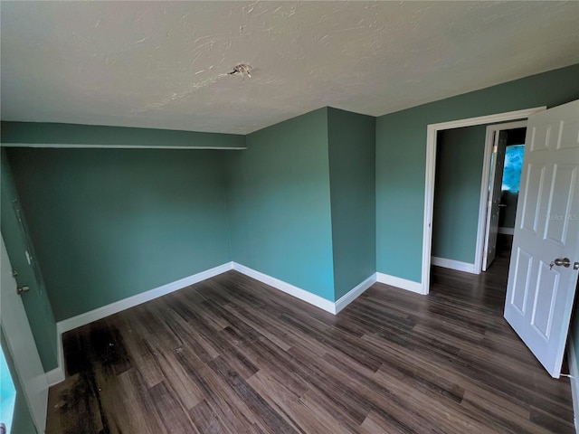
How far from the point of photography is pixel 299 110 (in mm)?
2463

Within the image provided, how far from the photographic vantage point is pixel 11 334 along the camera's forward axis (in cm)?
135

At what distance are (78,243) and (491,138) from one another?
17.9ft

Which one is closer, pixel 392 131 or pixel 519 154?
pixel 392 131

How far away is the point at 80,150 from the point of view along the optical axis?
2.76 m

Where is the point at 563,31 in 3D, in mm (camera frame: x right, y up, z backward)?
(1455, 988, -1264)

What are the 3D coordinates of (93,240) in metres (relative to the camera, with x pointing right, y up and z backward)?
(-2.39, -0.29, -2.90)

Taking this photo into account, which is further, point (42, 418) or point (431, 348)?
point (431, 348)

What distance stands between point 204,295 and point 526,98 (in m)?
4.16

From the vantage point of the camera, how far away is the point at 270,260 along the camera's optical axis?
3535 mm

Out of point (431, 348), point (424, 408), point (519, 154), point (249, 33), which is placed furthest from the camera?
point (519, 154)

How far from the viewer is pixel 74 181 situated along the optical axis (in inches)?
108

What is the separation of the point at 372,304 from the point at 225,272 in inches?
98.0

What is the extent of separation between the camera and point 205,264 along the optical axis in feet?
13.0

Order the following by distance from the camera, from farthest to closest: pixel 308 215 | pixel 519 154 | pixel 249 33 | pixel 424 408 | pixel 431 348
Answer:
1. pixel 519 154
2. pixel 308 215
3. pixel 431 348
4. pixel 424 408
5. pixel 249 33

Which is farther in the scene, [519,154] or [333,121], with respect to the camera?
[519,154]

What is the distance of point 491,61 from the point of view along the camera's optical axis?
1573 millimetres

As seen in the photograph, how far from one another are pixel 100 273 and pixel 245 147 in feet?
8.19

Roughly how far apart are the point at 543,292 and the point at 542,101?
1.56 metres

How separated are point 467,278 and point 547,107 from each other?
2393mm

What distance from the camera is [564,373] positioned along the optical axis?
185cm

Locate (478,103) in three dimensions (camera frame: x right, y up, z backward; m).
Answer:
(1.82, 1.10, -2.30)

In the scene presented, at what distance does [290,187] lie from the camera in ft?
9.77
